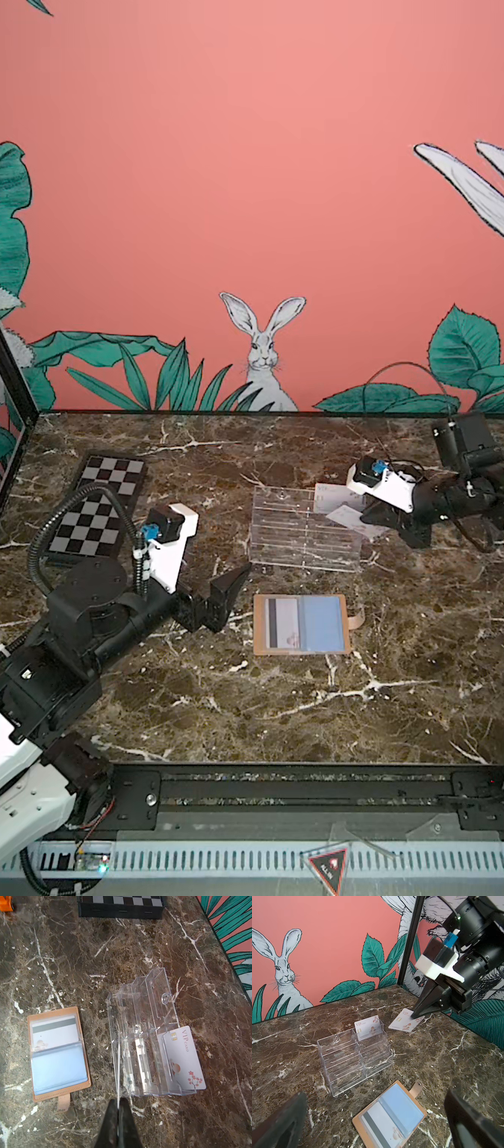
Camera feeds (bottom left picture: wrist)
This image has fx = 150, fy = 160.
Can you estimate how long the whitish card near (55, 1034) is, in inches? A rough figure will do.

4

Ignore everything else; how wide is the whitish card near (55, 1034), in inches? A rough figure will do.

2

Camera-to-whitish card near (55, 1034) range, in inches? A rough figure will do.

12

